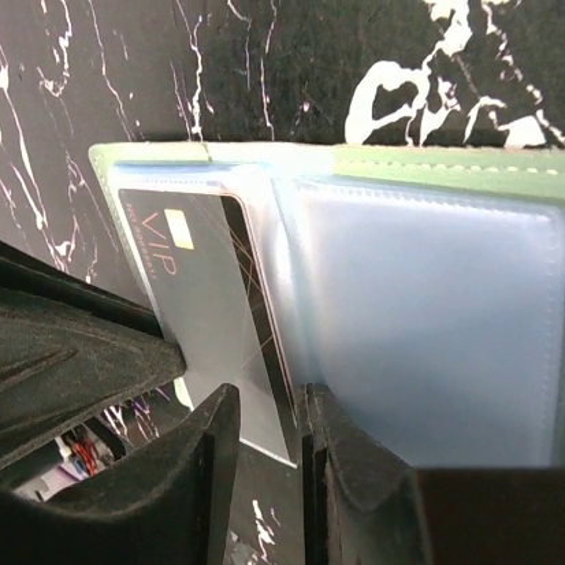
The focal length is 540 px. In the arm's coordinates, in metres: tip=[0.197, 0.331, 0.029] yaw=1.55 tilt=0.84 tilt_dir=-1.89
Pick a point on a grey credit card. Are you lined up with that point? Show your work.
Grey credit card: pixel (190, 238)
Where the gripper would land if lowered vertically: (276, 388)
Offset right in the picture ~ -0.030 m
Offset up in the picture ~ 0.036 m
Picture right, in the arm's axes = (cos(yaw), sin(yaw)) = (cos(1.55), sin(1.55)) = (0.021, 1.000)
Picture up, in the arm's axes = (-sin(yaw), cos(yaw)) = (-1.000, 0.021)
Move = offset right * picture right + offset up * picture up = -0.030 * (0.021, 1.000) + 0.036 * (-1.000, 0.021) = (-0.037, -0.029) m
New position = tip + move = (0.197, 0.331) + (-0.037, -0.029) = (0.160, 0.302) m
Distance to move = sqrt((-0.037)**2 + (-0.029)**2) = 0.047 m
Lined up (within 0.02 m)? 0.047 >= 0.02, so no
